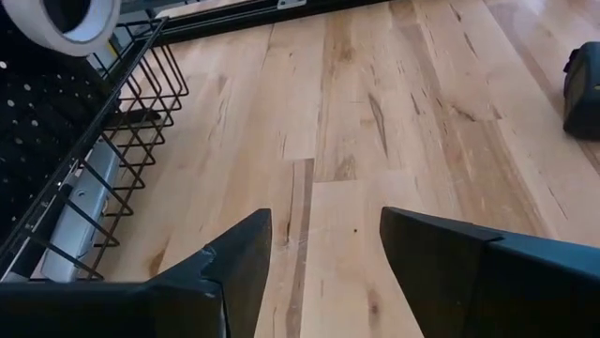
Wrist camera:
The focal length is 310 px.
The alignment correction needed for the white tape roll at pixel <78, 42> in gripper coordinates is 192 mm to the left and 71 mm up.
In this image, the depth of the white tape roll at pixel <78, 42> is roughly 243 mm.
